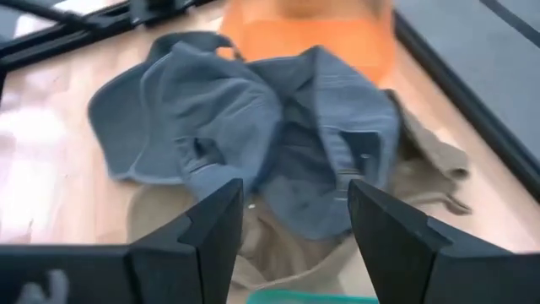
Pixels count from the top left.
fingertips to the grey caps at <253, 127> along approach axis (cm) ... 17.6
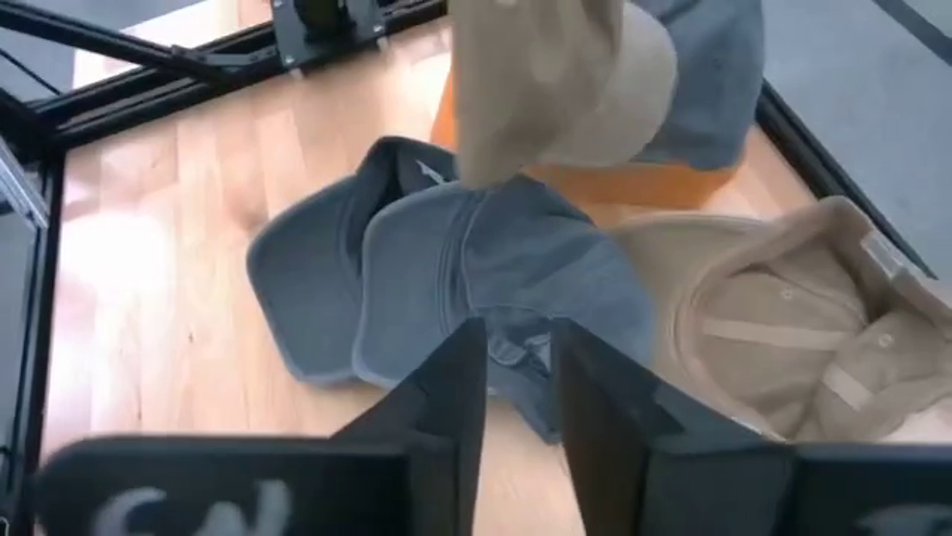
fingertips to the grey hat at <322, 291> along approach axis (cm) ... 28.1
